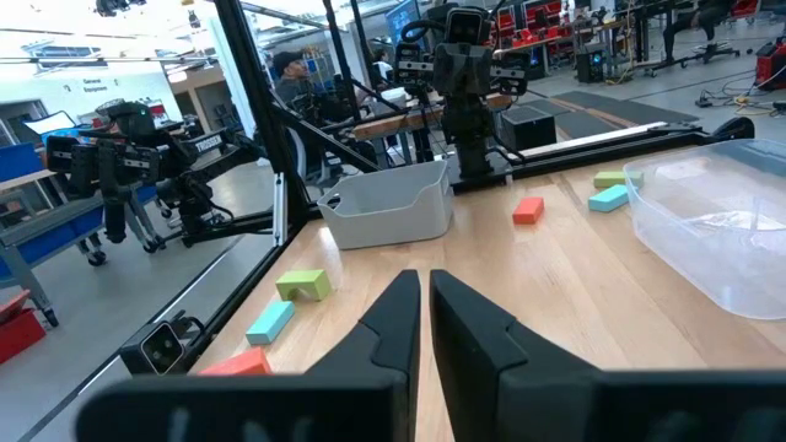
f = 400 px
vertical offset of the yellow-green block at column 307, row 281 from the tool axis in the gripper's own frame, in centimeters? 19 cm down.
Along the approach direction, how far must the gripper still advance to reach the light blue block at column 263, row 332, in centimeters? 27 cm.
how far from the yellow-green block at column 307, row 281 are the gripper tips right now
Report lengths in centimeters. 40 cm.
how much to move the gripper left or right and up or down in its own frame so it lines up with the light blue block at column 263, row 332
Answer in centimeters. 15 cm to the left, 21 cm down.
